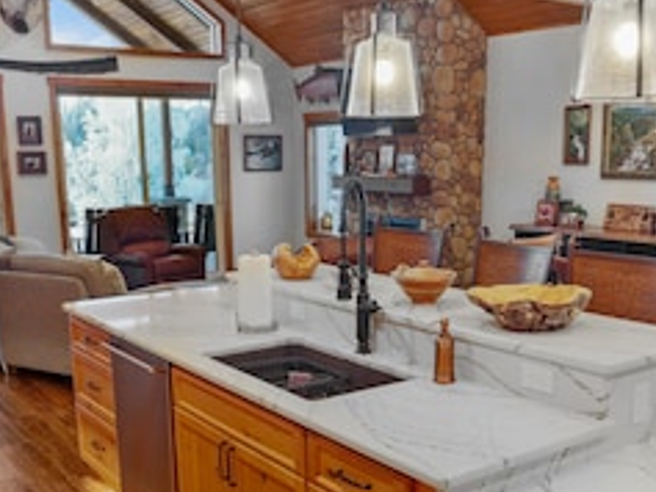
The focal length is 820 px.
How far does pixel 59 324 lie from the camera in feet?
18.4

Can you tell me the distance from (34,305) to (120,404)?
2528 mm

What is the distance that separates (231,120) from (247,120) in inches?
3.2

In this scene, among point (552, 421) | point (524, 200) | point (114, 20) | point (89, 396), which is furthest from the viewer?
point (114, 20)

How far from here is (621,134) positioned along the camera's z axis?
7.30 meters

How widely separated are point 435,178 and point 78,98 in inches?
163

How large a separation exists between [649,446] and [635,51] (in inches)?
42.1

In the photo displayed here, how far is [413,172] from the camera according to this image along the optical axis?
8.80 metres

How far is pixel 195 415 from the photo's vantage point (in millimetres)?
2853

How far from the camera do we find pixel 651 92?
80.5 inches

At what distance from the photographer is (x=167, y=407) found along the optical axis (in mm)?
3025

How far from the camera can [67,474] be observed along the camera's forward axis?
13.5ft

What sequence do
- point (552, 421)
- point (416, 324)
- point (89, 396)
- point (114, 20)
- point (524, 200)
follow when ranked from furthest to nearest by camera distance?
1. point (114, 20)
2. point (524, 200)
3. point (89, 396)
4. point (416, 324)
5. point (552, 421)

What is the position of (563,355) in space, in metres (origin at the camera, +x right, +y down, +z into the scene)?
(0.67, 0.32, 2.28)

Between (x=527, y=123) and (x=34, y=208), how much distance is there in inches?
211

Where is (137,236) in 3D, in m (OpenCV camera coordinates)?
(-2.17, -0.07, 9.50)

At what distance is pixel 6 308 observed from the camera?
226 inches

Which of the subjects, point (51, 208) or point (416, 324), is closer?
point (416, 324)

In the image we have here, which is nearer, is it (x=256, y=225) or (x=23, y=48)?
(x=23, y=48)

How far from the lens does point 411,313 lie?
9.35ft

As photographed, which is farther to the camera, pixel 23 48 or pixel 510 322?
pixel 23 48

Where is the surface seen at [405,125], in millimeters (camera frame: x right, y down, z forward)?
(829, -1228, 8903)

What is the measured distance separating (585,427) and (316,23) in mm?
8339
